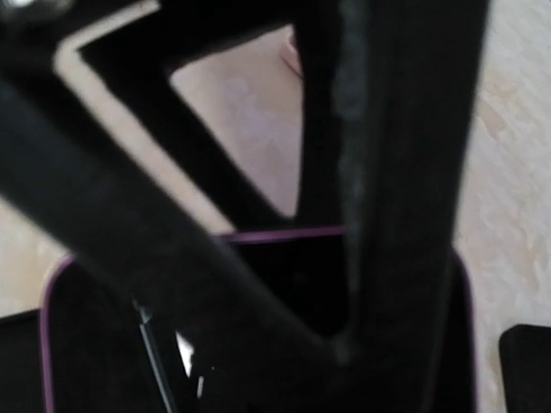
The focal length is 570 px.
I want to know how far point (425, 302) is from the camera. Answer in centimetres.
6.3 cm
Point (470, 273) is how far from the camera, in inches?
13.2 in
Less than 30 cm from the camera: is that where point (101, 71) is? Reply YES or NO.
YES
